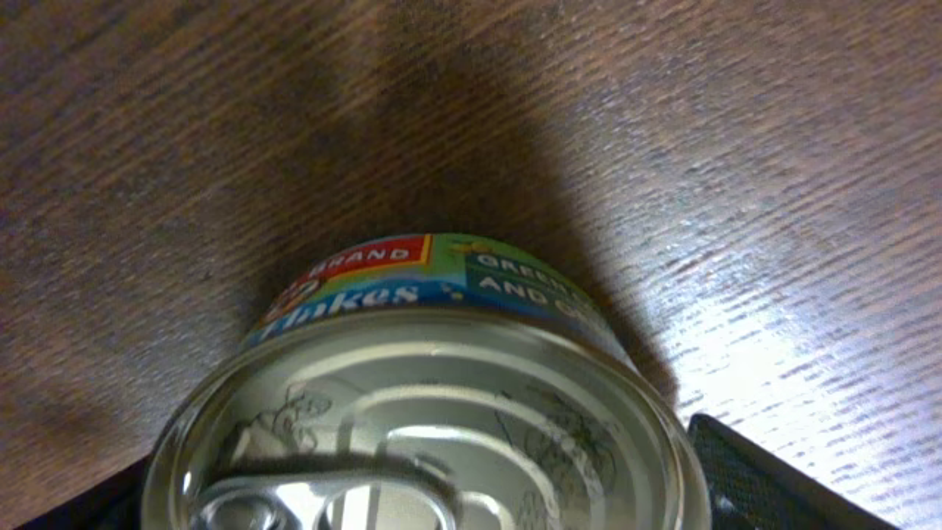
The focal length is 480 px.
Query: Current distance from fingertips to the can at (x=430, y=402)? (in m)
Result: 0.037 m
